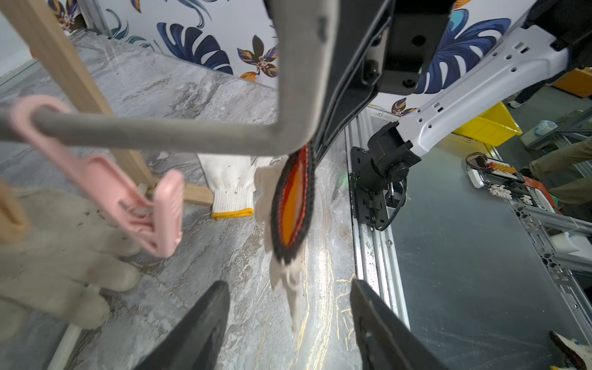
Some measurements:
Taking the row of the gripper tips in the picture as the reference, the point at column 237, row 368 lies below it.
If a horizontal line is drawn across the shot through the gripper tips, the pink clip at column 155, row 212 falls above it.
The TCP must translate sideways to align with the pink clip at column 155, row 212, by 5.1 cm left.
